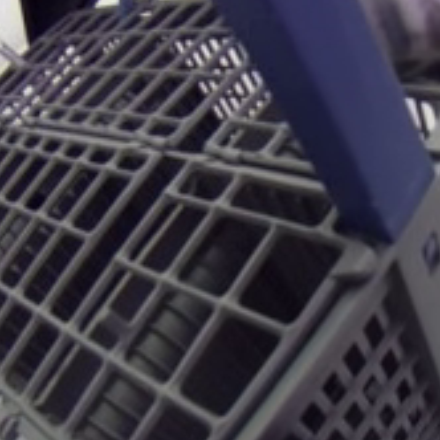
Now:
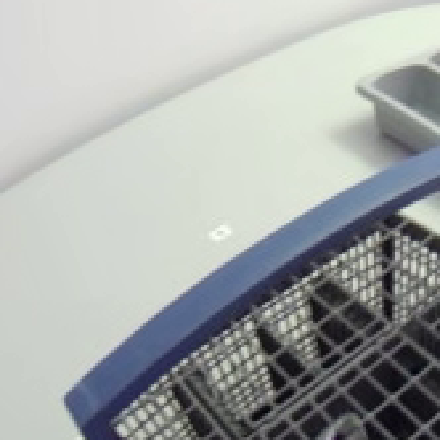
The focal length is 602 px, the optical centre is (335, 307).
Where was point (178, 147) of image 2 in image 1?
hidden
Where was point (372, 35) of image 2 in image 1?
out of view
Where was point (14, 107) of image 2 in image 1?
out of view
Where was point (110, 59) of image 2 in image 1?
out of view
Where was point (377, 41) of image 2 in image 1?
out of view
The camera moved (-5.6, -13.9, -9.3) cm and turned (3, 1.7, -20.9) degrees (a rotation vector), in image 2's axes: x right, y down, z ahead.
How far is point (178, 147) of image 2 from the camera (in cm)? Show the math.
In image 1: hidden, so can't triangulate
Estimated depth ≈ 63.5 cm
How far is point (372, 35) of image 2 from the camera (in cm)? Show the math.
In image 1: out of view, so can't triangulate
Estimated depth ≈ 77.8 cm
